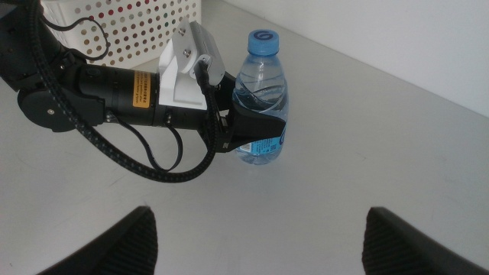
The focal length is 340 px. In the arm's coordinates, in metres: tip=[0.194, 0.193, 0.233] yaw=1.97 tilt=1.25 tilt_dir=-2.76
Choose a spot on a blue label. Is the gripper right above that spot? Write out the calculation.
Blue label: pixel (263, 147)
Where the gripper would land: below the image
Error right in the image ≈ 0.024 m
Error up in the image ≈ 0.256 m
Image right, in the arm's axes = (cos(yaw), sin(yaw)) = (cos(1.97), sin(1.97)) = (-0.389, 0.921)
Image up, in the arm's axes = (-sin(yaw), cos(yaw)) = (-0.921, -0.389)
Move = error right * image right + error up * image up = 0.024 * (-0.389, 0.921) + 0.256 * (-0.921, -0.389) = (-0.245, -0.077) m
Goal = tip + move = (0.194, 0.193) + (-0.245, -0.077) = (-0.051, 0.116) m
Length of the move = sqrt((-0.245)^2 + (-0.077)^2) = 0.257 m
Lined up (within 0.02 m)? 0.257 >= 0.02, so no
